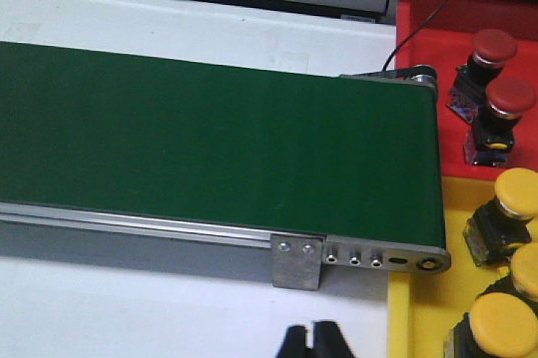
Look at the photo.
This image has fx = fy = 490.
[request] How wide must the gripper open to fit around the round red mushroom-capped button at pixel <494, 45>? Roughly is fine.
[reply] 35 mm
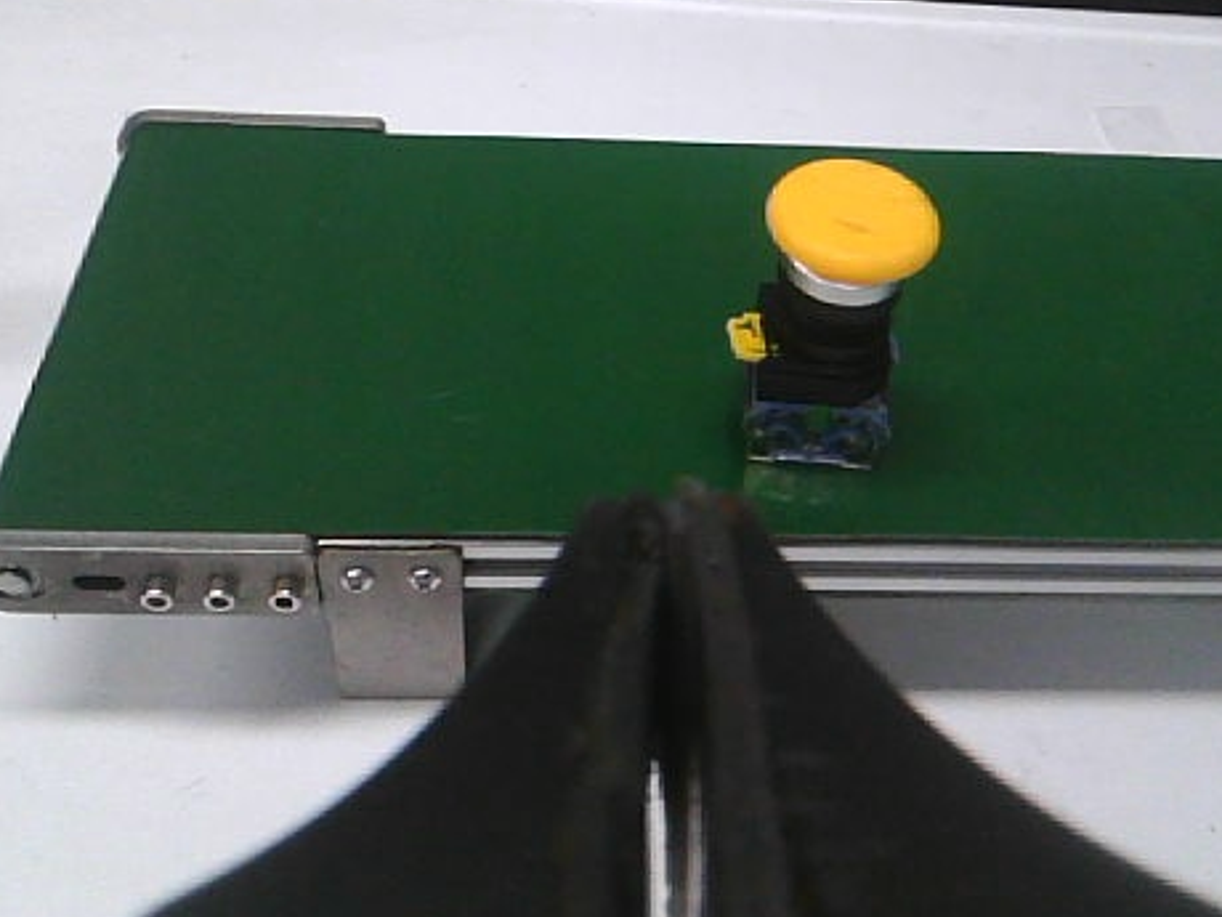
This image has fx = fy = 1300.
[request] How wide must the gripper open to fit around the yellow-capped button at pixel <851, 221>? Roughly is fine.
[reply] 39 mm
